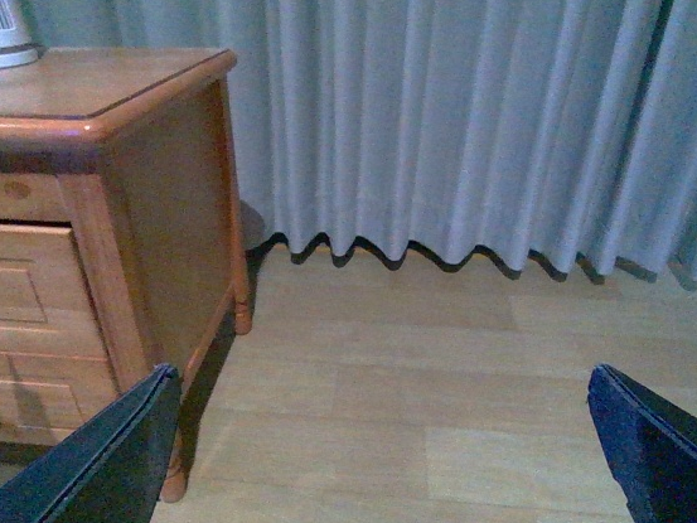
Query: Distance from camera: which is greater, the point at [265, 166] or the point at [426, 362]?
Result: the point at [265, 166]
Query: How far back from the lens is the point at [151, 119] (centimetres)? Don't use digits.
Result: forty-seven centimetres
Query: How far back from the lens is the point at [410, 487] (centimetres)? Don't use digits.
Result: sixty-seven centimetres
